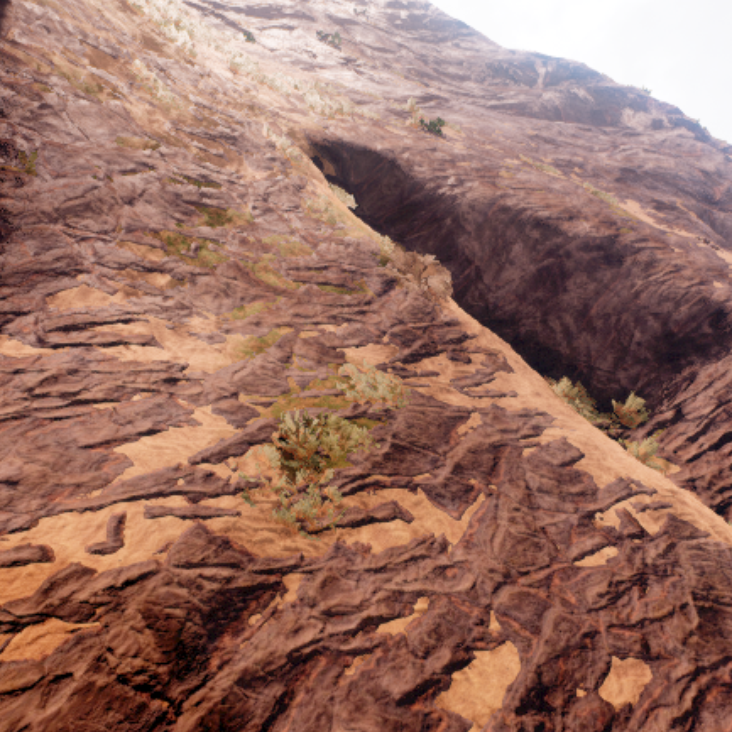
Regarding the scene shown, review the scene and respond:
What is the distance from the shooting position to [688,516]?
5.63m

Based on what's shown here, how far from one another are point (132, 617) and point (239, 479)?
137 cm

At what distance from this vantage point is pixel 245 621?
352 centimetres

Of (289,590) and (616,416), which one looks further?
(616,416)

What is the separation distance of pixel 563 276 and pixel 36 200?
9433 millimetres

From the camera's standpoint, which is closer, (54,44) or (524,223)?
(54,44)

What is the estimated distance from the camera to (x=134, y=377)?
16.8ft

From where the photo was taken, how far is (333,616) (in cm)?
373

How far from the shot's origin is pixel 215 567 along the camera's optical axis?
3751mm

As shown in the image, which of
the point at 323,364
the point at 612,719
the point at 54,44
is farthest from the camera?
the point at 54,44

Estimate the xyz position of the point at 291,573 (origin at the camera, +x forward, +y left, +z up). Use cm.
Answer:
(390, 54, -154)

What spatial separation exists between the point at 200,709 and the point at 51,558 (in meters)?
1.36

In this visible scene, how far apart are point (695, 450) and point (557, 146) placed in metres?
15.2

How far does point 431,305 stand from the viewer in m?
8.55

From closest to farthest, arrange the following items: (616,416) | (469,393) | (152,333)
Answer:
(152,333) < (469,393) < (616,416)

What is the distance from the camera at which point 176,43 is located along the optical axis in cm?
1058

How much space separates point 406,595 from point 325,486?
119cm

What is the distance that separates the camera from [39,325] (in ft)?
17.5

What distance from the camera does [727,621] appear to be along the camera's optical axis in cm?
448

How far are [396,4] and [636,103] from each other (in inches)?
922

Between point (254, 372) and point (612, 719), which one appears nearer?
point (612, 719)

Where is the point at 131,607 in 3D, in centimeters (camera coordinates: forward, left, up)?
(336, 148, -154)

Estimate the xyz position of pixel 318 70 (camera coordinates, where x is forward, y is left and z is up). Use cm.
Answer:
(2094, 174, 1093)
